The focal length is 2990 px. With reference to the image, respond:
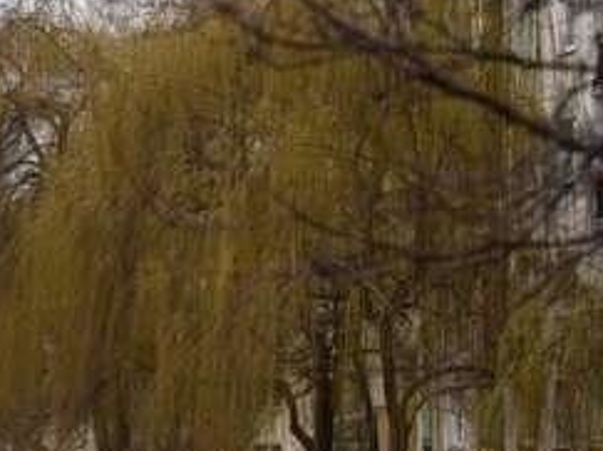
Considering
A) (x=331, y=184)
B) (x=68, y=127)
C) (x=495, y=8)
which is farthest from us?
(x=68, y=127)

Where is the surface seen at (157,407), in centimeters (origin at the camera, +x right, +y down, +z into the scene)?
(-228, 289, 4727)

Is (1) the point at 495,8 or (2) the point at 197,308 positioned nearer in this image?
(1) the point at 495,8

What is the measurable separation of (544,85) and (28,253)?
1450 inches

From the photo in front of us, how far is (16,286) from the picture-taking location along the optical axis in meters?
50.5

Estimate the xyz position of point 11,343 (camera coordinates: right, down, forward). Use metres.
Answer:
(-4.90, 1.99, 50.25)

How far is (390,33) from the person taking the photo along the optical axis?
10287 millimetres

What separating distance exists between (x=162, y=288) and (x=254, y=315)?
9.08 feet

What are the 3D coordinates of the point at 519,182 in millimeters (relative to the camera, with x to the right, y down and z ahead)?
(759, -151, 10417)

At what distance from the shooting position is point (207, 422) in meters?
46.1

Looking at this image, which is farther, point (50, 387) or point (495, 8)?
point (50, 387)

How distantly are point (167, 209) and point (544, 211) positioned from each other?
36.8 meters

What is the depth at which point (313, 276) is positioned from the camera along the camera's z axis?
12069 millimetres

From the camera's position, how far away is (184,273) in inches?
1859

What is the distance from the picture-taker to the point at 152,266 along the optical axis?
156 feet

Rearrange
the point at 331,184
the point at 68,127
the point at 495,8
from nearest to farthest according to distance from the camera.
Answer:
1. the point at 495,8
2. the point at 331,184
3. the point at 68,127

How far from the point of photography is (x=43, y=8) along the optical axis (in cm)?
5507

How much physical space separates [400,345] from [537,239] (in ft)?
118

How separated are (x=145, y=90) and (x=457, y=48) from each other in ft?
125

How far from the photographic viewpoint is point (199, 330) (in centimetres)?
4622

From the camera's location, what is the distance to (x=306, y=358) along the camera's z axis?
4874 cm

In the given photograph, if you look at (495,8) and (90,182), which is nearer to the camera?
(495,8)

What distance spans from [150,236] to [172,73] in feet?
8.86
